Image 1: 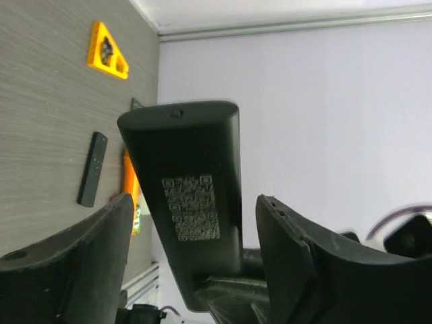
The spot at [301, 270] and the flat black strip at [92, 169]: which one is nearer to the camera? spot at [301, 270]
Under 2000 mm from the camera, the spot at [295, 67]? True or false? true
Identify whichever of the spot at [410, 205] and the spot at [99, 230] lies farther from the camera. spot at [410, 205]
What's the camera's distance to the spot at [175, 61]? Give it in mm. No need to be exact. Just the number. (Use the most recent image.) 942
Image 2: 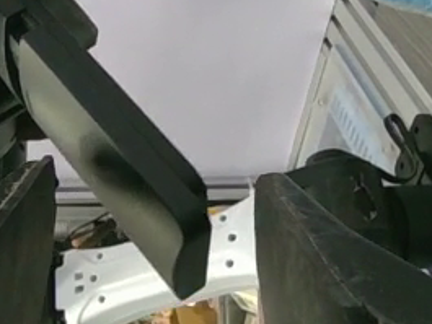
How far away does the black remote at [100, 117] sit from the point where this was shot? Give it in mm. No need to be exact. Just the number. 133
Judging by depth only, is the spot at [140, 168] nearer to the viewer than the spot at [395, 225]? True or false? true
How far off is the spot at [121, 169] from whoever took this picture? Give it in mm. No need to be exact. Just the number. 133
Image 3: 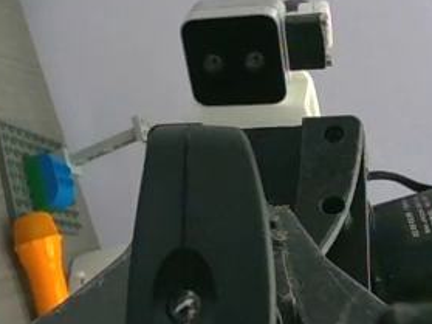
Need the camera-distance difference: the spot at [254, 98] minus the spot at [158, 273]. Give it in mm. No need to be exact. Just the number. 216
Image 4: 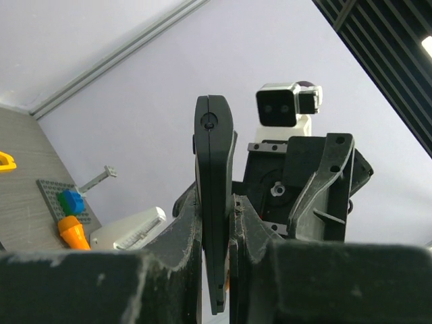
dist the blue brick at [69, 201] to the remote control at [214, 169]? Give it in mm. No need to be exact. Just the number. 746
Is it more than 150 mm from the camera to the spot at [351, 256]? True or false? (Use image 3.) true
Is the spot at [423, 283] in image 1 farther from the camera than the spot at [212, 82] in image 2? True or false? false
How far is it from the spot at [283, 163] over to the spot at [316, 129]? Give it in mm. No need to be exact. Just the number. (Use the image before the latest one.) 18
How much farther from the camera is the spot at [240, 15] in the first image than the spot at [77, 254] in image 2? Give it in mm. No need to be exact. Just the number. 280
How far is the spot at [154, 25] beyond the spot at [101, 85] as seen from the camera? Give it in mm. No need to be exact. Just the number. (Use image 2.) 604
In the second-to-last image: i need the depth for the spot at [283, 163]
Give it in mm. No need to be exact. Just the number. 257
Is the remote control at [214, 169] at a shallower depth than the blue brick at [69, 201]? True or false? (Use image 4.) true
